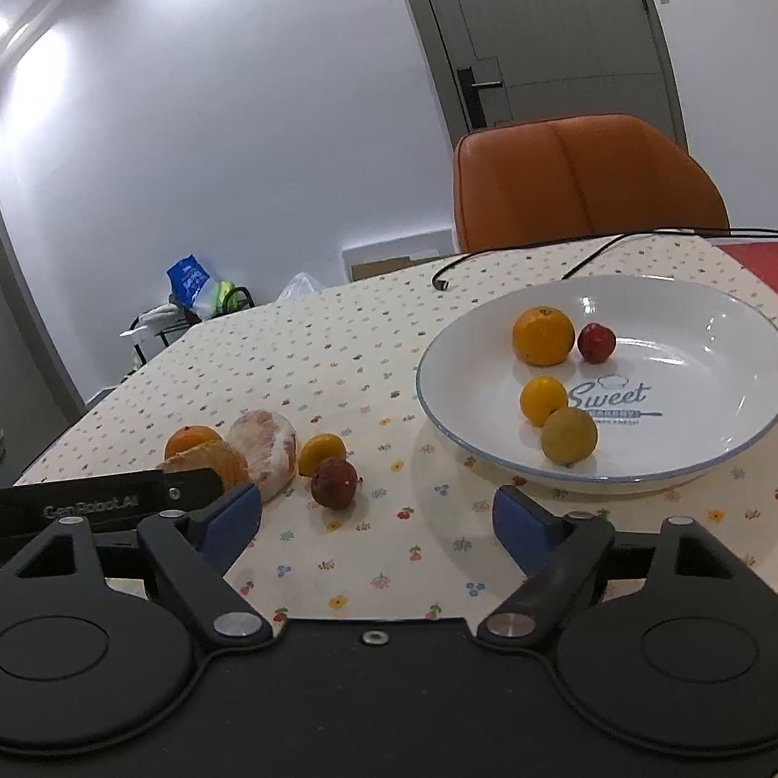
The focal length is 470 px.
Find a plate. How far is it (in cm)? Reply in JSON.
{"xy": [749, 317], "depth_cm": 20.3}
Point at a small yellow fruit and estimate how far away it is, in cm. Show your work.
Location: (543, 399)
Endpoints: (523, 415), (560, 382)
Apparent span = sqrt((560 - 523)^2 + (415 - 382)^2) = 50 px
Physical span: about 2.6 cm
Depth = focal length * physical span / apparent span = 470 * 2.6 / 50 = 24.4 cm
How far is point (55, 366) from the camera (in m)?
2.302
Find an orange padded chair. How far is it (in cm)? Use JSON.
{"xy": [587, 180], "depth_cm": 63.5}
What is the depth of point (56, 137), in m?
1.785
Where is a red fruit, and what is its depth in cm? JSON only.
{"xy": [596, 342], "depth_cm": 26.1}
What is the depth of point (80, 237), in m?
2.065
